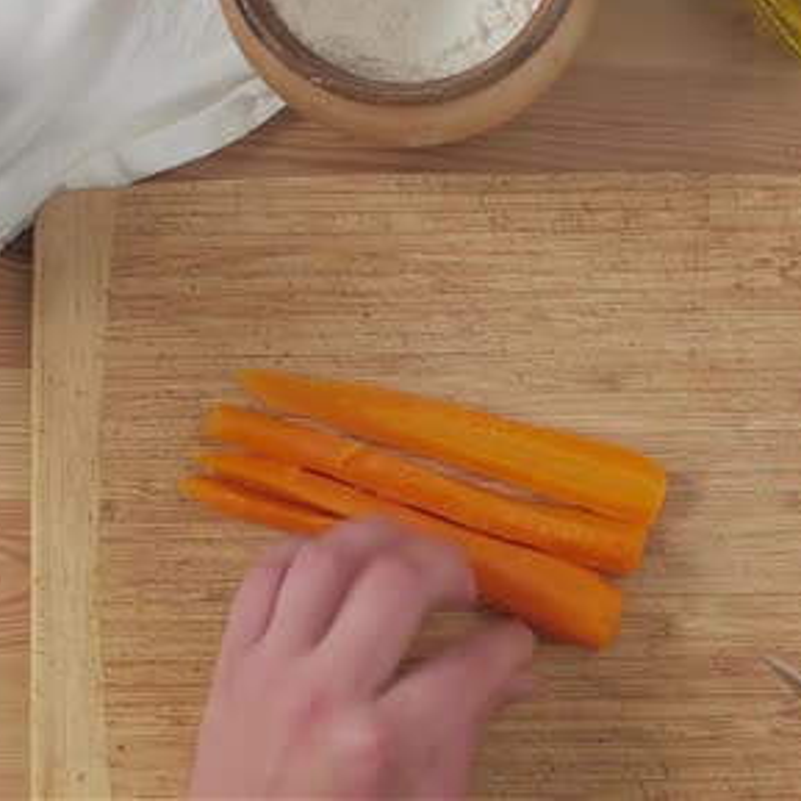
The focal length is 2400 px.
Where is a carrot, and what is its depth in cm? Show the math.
Location: (439, 489)
Edges: (212, 417), (638, 555)
Size in the image = sqrt((638 - 212)^2 + (555 - 417)^2) = 448 px
Real size ≈ 16.6 cm
Distance from the camera = focal length * real size / size in the image = 2400 * 16.6 / 448 = 88.9 cm
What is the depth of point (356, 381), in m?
0.897
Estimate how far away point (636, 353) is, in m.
0.892
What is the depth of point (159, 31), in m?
0.927
